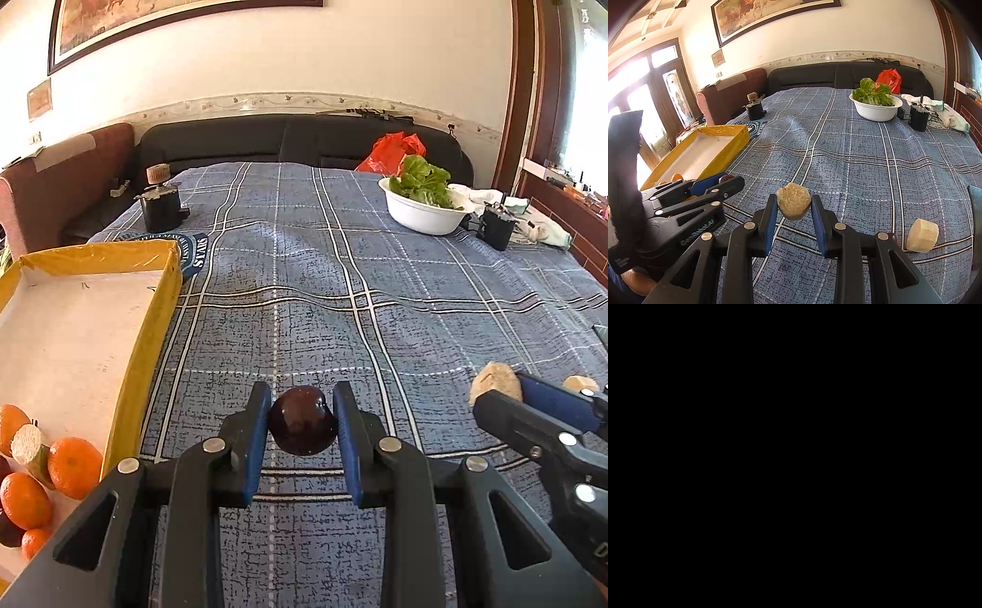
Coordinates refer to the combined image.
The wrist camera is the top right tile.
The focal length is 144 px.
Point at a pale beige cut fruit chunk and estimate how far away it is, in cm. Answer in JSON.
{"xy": [794, 201], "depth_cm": 11.8}
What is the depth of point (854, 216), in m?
0.16
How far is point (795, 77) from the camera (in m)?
1.42
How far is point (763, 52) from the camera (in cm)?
152.0
